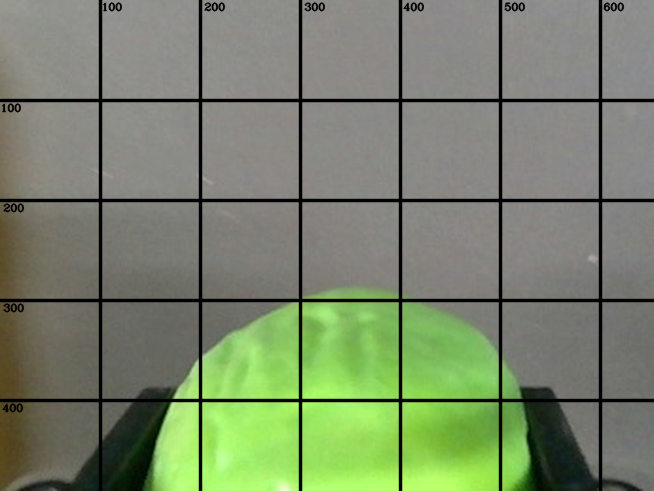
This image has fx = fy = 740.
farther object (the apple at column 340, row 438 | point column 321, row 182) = point column 321, row 182
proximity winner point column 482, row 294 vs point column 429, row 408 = point column 429, row 408
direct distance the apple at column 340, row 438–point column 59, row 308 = 234 millimeters
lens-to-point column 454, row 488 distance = 115 millimeters
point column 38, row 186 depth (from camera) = 310 millimeters
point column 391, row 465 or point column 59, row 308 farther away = point column 59, row 308
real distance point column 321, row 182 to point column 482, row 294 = 82 millimeters
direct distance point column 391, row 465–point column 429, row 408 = 13 millimeters
